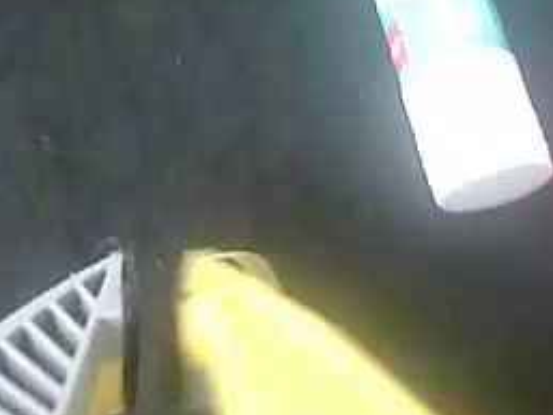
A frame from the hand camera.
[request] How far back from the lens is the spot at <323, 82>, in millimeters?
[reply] I'd say 191 mm.
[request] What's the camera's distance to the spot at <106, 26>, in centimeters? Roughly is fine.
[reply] Close to 21 cm.
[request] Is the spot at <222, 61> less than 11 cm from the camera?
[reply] No.
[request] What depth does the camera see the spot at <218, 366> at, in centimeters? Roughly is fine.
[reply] Looks like 11 cm.
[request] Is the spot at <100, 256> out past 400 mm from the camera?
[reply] No.
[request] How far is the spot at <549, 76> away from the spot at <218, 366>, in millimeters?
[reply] It's about 99 mm.
